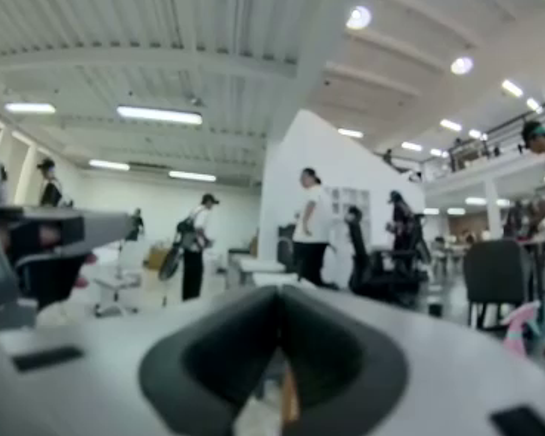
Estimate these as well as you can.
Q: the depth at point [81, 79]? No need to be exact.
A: 2.1 m
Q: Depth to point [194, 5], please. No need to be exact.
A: 1.3 m
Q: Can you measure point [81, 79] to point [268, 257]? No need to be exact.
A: 3.7 m
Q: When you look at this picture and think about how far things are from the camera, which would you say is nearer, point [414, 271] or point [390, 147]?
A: Point [414, 271]
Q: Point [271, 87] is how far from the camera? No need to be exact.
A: 2.4 m
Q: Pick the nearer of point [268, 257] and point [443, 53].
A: Point [268, 257]
